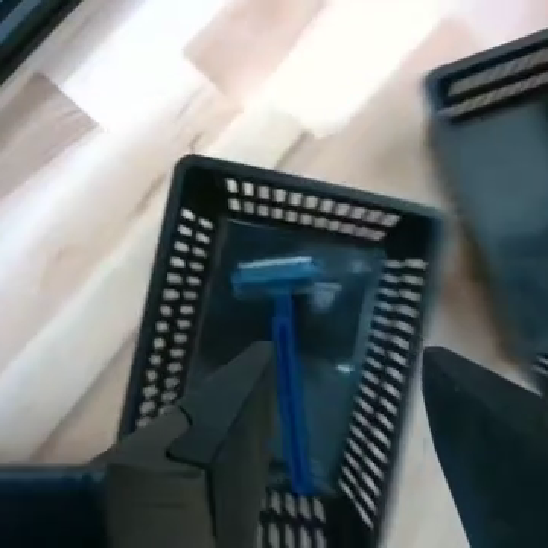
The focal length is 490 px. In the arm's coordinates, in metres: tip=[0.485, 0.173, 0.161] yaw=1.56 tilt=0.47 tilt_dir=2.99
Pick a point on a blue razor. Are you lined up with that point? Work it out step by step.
Blue razor: at (288, 358)
Going straight down, the gripper lands at: (307, 349)
Error right in the image ≈ -0.010 m
Error up in the image ≈ -0.004 m
Image right, in the arm's axes = (cos(yaw), sin(yaw)) = (cos(1.56), sin(1.56)) = (0.011, 1.000)
Image up, in the arm's axes = (-sin(yaw), cos(yaw)) = (-1.000, 0.011)
Move = error right × image right + error up × image up = -0.010 × (0.011, 1.000) + (-0.004) × (-1.000, 0.011) = (0.004, -0.010) m
Target = tip + move = (0.485, 0.173) + (0.004, -0.010) = (0.489, 0.163) m
Length of the move = √(0.004² + (-0.010)²) = 0.011 m
Lined up (within 0.02 m)? 0.011 < 0.02, so yes
